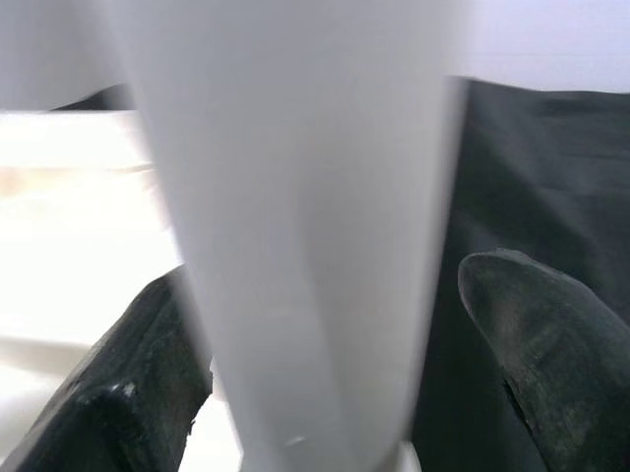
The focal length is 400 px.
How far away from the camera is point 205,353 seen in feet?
0.290

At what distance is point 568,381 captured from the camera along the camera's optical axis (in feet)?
0.208

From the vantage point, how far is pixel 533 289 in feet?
0.243

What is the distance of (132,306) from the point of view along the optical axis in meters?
0.074

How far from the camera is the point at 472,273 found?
0.310 feet

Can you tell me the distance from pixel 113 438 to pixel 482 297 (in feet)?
0.249

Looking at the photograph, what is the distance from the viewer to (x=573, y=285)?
0.072 m

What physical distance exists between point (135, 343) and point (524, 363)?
7.0 cm

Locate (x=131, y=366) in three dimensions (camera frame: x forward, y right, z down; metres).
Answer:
(0.061, -0.028, 0.021)

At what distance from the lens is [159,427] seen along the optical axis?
66 mm

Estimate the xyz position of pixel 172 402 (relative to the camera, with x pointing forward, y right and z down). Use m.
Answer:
(0.070, -0.025, 0.030)

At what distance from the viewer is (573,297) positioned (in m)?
0.068

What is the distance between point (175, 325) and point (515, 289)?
65 millimetres

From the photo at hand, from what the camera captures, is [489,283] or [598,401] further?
[489,283]

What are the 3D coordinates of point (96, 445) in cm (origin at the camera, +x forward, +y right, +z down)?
(5.7, -3.1, 3.1)

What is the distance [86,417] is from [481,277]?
8.0 centimetres

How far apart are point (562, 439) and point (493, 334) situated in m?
0.024

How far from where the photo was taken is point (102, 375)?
0.194 ft
